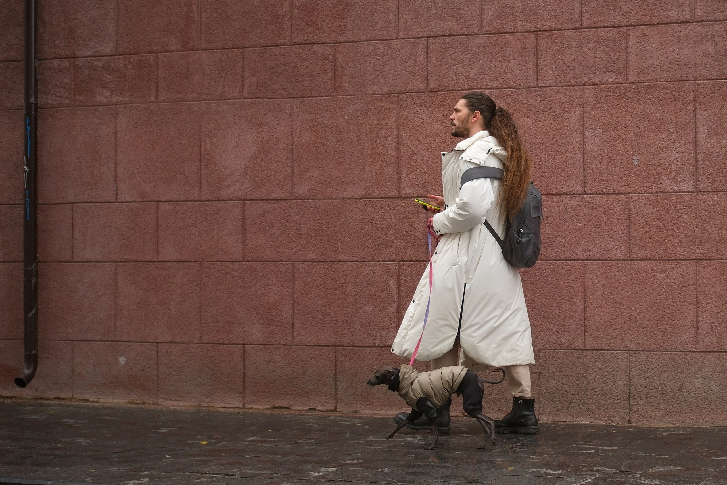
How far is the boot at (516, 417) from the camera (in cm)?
440.0
